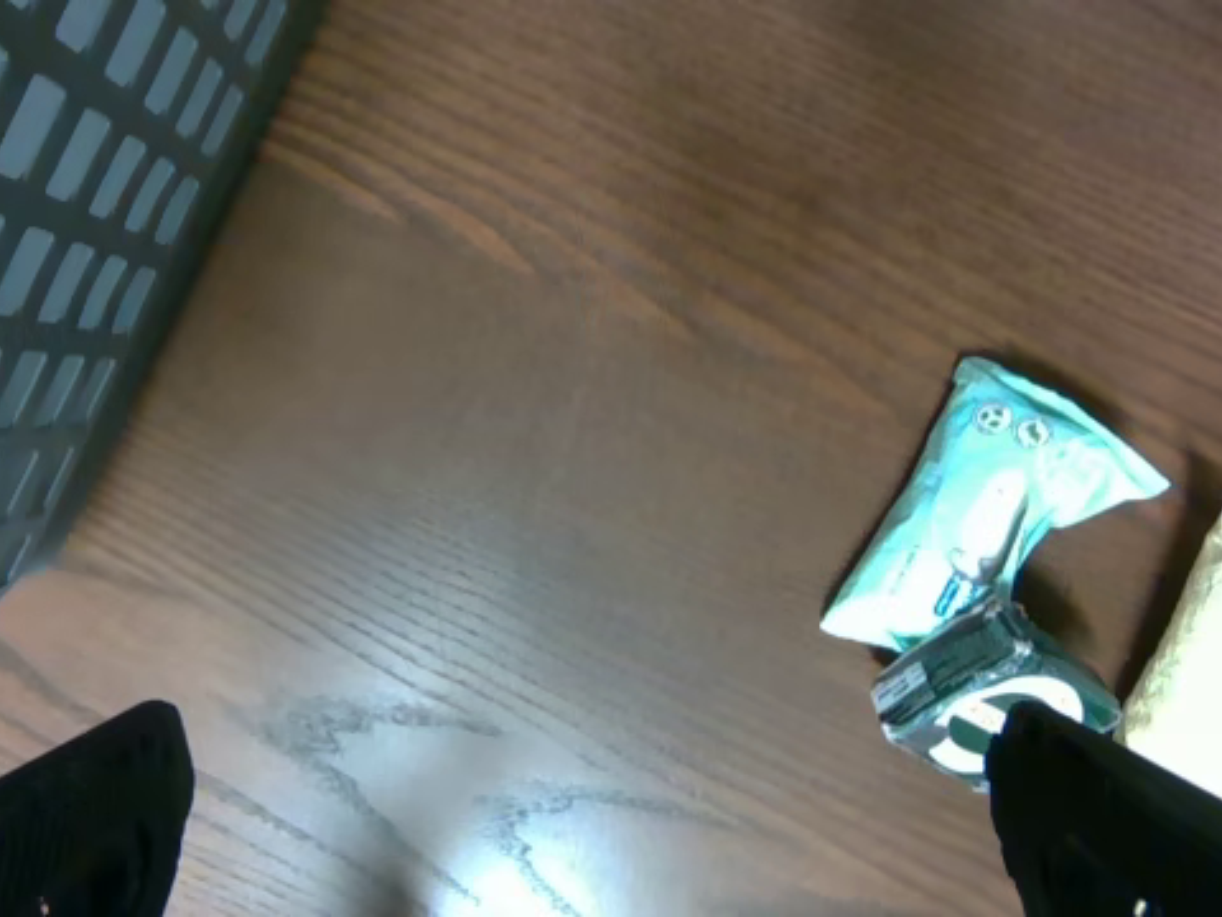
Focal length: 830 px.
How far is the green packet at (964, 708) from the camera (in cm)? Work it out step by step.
Actual size: about 7.1 cm
Edges: (895, 743), (1071, 655)
Apparent size = sqrt((1071 - 895)^2 + (743 - 655)^2) = 197 px
Depth = focal length * actual size / apparent size = 830 * 7.1 / 197 = 29.9 cm
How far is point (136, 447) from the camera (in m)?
0.354
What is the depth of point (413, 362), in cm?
35.0
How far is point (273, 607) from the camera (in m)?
0.355
